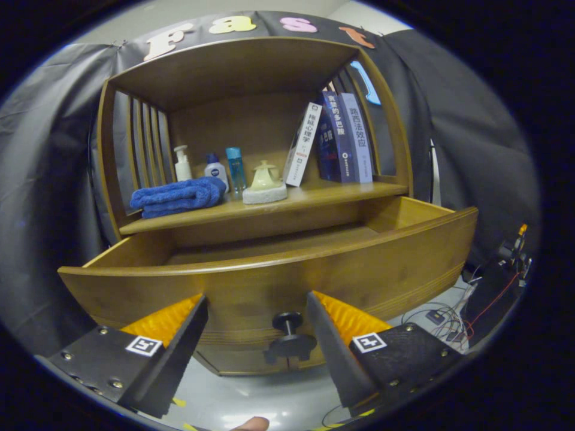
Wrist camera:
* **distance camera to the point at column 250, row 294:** 0.14 meters
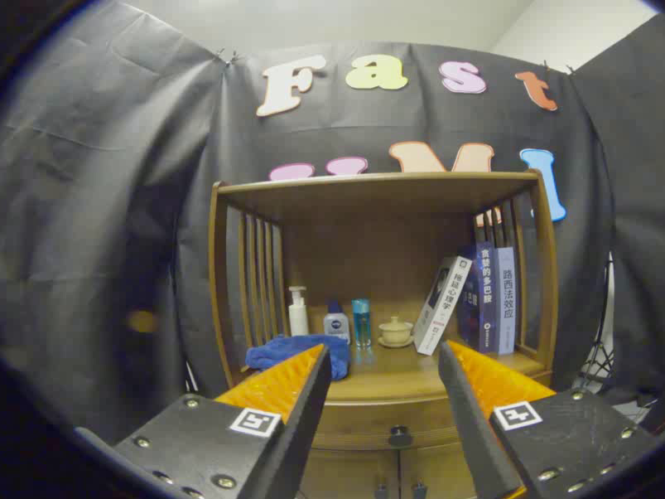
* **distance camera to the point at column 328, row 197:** 0.50 meters
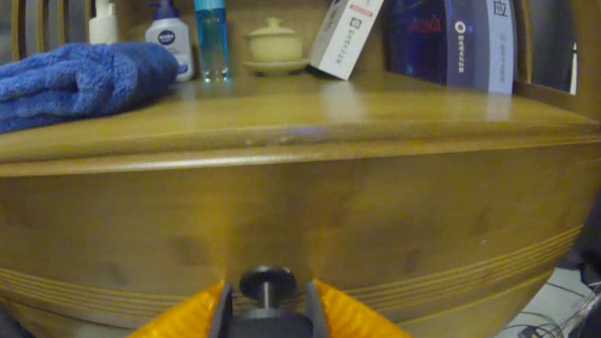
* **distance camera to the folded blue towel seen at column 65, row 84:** 0.15 meters
